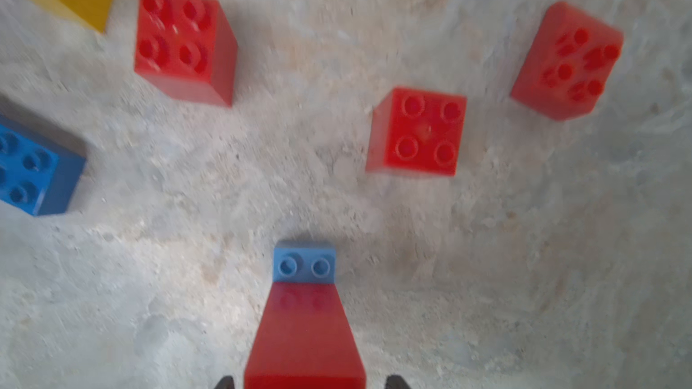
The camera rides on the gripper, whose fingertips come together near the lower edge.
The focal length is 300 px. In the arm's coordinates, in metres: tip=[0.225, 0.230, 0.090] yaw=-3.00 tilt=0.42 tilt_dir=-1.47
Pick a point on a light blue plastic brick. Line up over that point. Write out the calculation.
Light blue plastic brick: at (304, 263)
Going straight down, the gripper lands at: (313, 387)
Error right in the picture ≈ -0.004 m
Error up in the picture ≈ 0.025 m
Picture right, in the arm's axes = (cos(yaw), sin(yaw)) = (cos(-3.00), sin(-3.00)) = (-0.990, -0.141)
Picture up, in the arm's axes = (-sin(yaw), cos(yaw)) = (0.141, -0.990)
Move = error right × picture right + error up × picture up = -0.004 × (-0.990, -0.141) + 0.025 × (0.141, -0.990) = (0.007, -0.024) m
Goal = tip + move = (0.225, 0.230) + (0.007, -0.024) = (0.232, 0.206) m
Distance to move = √(0.007² + (-0.024)²) = 0.025 m
Lined up to begin with (within 0.02 m)? 0.025 ≥ 0.02, so no
